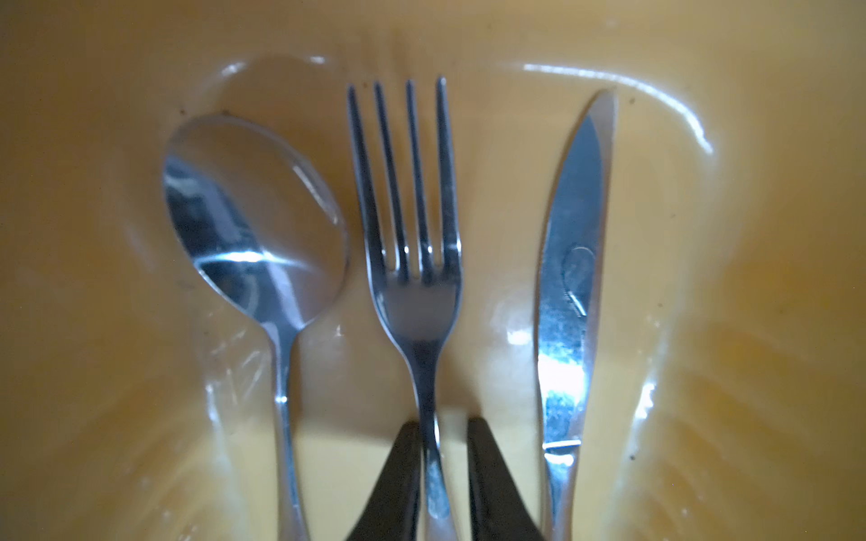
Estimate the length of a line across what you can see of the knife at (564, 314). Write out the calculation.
Actual span ≈ 1.7 cm
Edges: (538, 312), (598, 317)
Apparent span = √((598 − 538)² + (317 − 312)²) = 60 px
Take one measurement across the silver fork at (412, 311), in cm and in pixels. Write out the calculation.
Actual span ≈ 2.1 cm
Edges: (378, 315), (459, 307)
Apparent span = √((459 − 378)² + (315 − 307)²) = 81 px
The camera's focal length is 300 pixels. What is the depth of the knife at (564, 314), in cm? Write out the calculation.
Distance from the camera = focal length × actual span / apparent span = 300 × 1.7 / 60 = 8.5 cm
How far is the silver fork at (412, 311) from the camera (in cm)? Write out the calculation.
Distance from the camera = focal length × actual span / apparent span = 300 × 2.1 / 81 = 7.8 cm
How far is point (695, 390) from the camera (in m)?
0.085
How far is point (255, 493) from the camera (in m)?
0.099
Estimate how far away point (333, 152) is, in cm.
6.5
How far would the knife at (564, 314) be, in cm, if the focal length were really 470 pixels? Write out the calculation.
Distance from the camera = focal length × actual span / apparent span = 470 × 1.7 / 60 = 13.3 cm
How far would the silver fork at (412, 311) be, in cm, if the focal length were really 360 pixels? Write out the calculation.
Distance from the camera = focal length × actual span / apparent span = 360 × 2.1 / 81 = 9.3 cm
